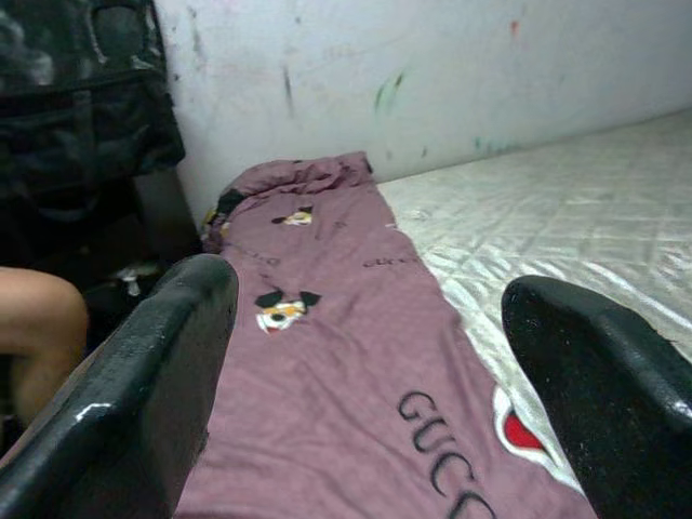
- Camera distance of the dark bag at pixel x=77, y=130?
Options: 908 millimeters | 485 millimeters | 1699 millimeters
- 908 millimeters
- Checking: how far is the blanket at pixel x=324, y=357 from my camera right now?
Options: 618 millimeters | 286 millimeters | 420 millimeters | 194 millimeters
- 618 millimeters
- How far is the point at x=635, y=211 from the blanket at pixel x=324, y=357?
Options: 473 millimeters | 709 millimeters | 316 millimeters
- 709 millimeters
- If I drew a straight line from the point at x=349, y=414 to the dark bag at pixel x=77, y=130, how long would it be?
Options: 824 millimeters | 1327 millimeters | 512 millimeters | 2135 millimeters
- 824 millimeters
- I'd like to know the distance between the point at x=573, y=498 and the point at x=366, y=431.
Options: 309 millimeters | 202 millimeters
- 202 millimeters
- So how far is the point at x=463, y=266 from the point at x=535, y=423?
Options: 385 millimeters | 188 millimeters
- 385 millimeters
- More than 600 millimeters between the camera and the point at x=635, y=211?
Options: No | Yes
- Yes
- From the camera's point of view, is the point at x=463, y=266 or the point at x=349, y=414 farther away?
Options: the point at x=463, y=266 | the point at x=349, y=414
- the point at x=463, y=266
